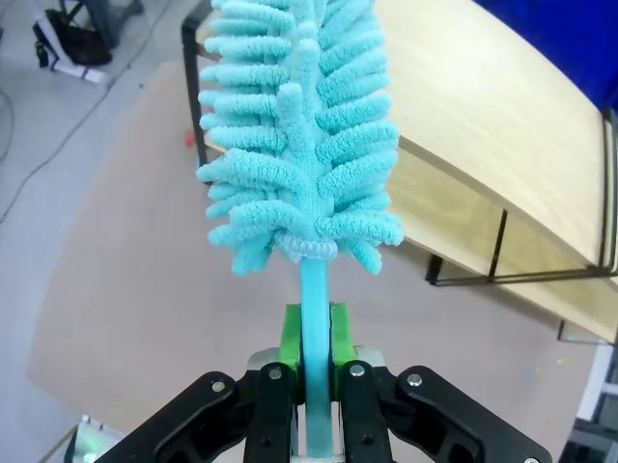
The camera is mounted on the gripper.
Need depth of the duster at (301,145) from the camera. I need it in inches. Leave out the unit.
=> 4.2
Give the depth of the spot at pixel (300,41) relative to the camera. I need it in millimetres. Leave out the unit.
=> 102
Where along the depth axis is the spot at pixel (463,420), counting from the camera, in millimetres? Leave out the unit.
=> 81
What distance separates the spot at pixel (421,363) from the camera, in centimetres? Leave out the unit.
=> 56.4
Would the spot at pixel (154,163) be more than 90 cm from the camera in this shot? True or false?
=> False
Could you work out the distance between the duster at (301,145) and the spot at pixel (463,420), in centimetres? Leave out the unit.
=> 9.5
